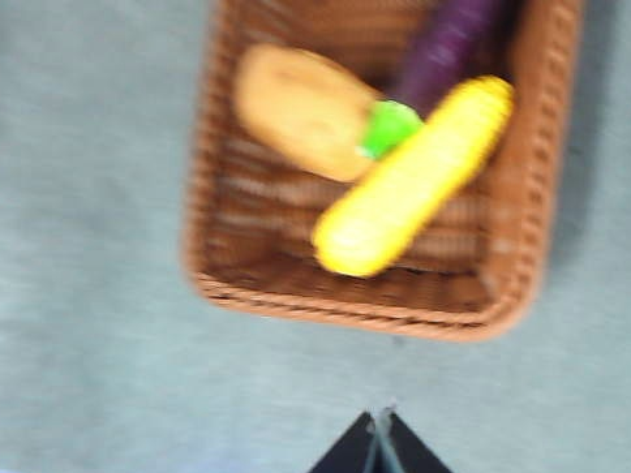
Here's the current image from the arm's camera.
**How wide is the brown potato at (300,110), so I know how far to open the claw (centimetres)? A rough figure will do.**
5 cm

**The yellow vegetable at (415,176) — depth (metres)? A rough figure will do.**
0.30 m

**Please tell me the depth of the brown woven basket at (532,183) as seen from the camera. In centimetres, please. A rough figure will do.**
27 cm

